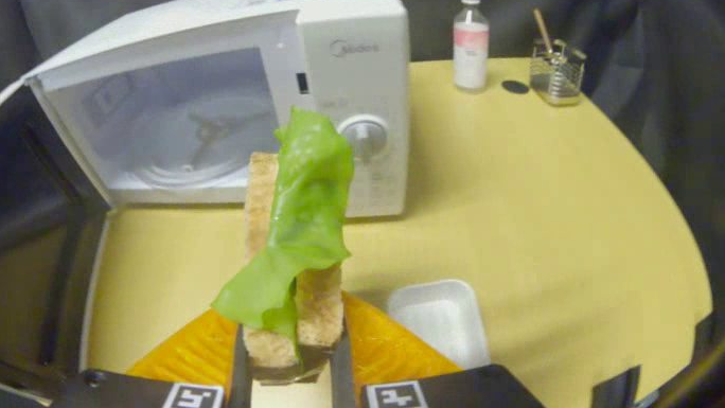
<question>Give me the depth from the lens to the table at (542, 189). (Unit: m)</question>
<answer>around 0.405 metres</answer>
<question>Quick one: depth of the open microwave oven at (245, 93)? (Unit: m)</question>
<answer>around 0.442 metres</answer>
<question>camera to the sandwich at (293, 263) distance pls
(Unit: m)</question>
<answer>around 0.111 metres</answer>
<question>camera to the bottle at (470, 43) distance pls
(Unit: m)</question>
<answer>around 0.482 metres</answer>
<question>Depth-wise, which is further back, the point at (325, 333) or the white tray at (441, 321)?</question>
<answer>the white tray at (441, 321)</answer>
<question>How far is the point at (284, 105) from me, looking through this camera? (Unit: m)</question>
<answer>around 0.293 metres</answer>
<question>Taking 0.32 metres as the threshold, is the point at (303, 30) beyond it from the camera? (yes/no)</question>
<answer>no</answer>
